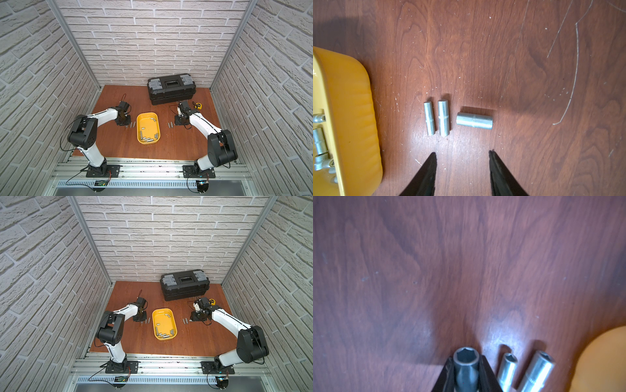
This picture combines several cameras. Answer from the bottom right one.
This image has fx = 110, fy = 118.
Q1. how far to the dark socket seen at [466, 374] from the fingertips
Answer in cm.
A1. Approximately 1.8cm

